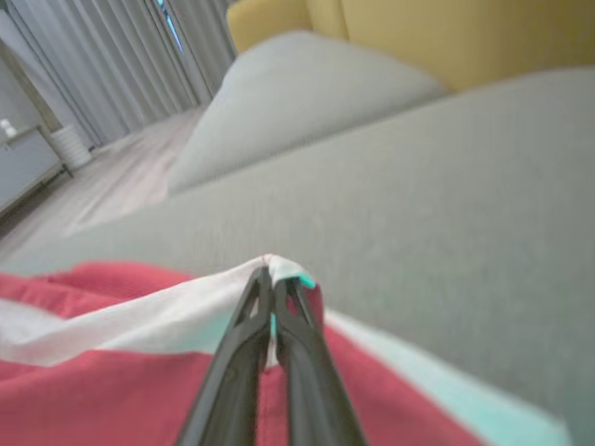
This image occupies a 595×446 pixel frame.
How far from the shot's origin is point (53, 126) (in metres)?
2.918

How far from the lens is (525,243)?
18.1 centimetres

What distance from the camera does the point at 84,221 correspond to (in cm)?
171.4

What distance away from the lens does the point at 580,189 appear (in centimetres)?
20.4

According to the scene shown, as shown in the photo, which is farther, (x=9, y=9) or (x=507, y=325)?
(x=9, y=9)

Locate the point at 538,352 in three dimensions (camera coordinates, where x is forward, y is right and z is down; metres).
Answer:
(0.136, 0.101, 0.054)

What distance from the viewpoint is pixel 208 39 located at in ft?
10.932

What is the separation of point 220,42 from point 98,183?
1997 millimetres

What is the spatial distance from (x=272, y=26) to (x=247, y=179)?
258.0 centimetres

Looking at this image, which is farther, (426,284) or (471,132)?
(471,132)

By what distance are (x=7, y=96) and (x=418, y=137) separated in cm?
382.8

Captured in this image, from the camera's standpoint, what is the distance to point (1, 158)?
6.959ft

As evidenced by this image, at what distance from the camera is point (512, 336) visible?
14.4 centimetres

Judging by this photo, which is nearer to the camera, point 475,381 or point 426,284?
point 475,381

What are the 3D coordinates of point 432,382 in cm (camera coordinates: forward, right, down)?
(12.5, 5.3, 6.2)

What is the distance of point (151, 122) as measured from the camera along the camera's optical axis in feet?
12.054

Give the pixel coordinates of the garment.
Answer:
(47, 382)

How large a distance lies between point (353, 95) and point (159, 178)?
1.567 m
